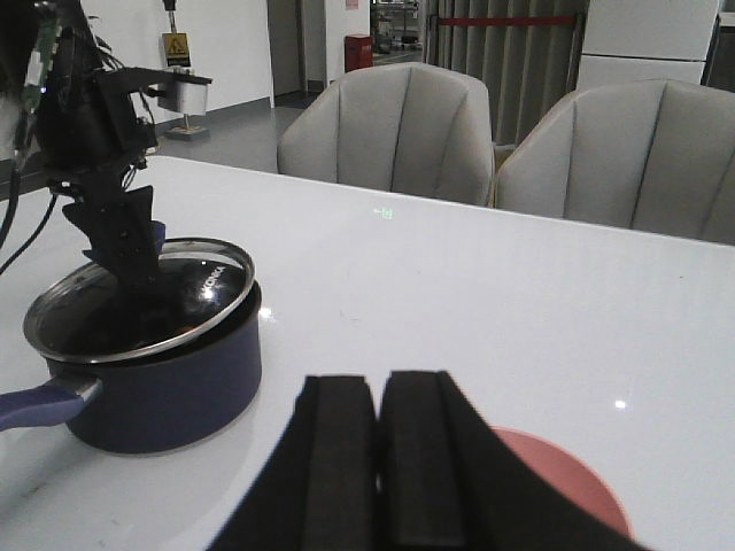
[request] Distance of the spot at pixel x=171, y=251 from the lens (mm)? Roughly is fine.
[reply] 493 mm.
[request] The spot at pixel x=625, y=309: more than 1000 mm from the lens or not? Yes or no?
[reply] No.
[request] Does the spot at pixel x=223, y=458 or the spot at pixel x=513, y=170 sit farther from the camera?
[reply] The spot at pixel x=513, y=170.
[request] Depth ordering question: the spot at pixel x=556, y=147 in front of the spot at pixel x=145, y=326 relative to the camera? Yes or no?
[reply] No.
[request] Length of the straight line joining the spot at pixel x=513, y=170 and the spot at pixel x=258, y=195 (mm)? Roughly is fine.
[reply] 478 mm.
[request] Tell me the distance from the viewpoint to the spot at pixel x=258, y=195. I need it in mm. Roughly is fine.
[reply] 953 mm.
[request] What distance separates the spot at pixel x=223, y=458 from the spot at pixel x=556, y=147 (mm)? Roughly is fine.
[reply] 888 mm.
